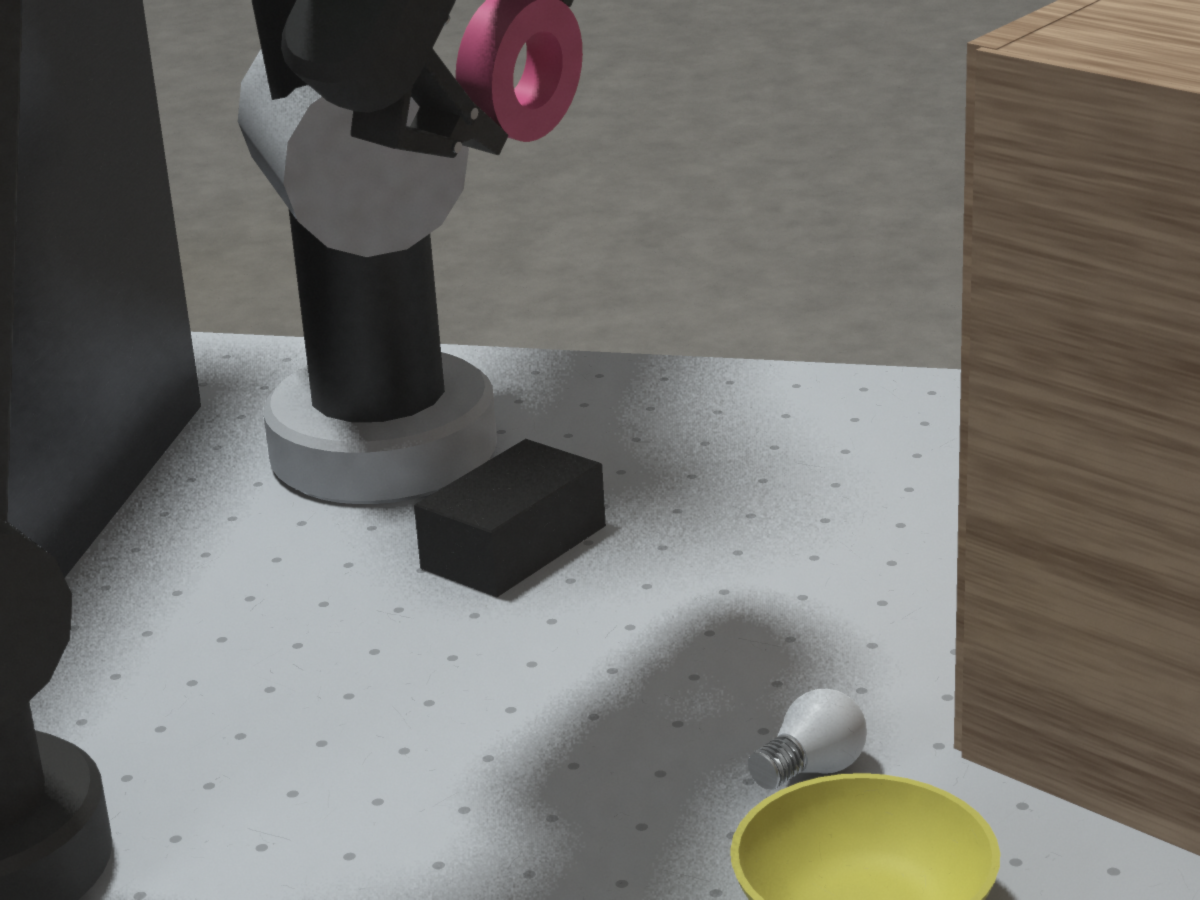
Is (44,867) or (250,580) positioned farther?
(250,580)

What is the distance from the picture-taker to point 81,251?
44.39 inches

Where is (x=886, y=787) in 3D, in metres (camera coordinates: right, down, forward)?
(0.109, 0.128, 0.898)

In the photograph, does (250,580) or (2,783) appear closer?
(2,783)

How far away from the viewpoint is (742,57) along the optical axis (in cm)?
416.2

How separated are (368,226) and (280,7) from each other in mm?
109

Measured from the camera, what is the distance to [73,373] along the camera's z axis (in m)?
1.12

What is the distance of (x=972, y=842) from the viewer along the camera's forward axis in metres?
0.87

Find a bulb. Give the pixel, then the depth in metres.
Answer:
(811, 739), 0.932 metres

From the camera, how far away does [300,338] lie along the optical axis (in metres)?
1.36

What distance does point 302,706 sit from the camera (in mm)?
1017

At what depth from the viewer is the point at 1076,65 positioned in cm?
80.2

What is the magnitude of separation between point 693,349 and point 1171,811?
2.22 meters

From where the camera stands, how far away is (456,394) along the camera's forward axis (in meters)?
1.20

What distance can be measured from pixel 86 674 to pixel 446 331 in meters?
2.15

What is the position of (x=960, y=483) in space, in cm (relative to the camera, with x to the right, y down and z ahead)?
(13.8, 1.3, 90.7)

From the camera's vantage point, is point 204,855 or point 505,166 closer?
point 204,855

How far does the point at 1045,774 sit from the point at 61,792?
0.38 metres
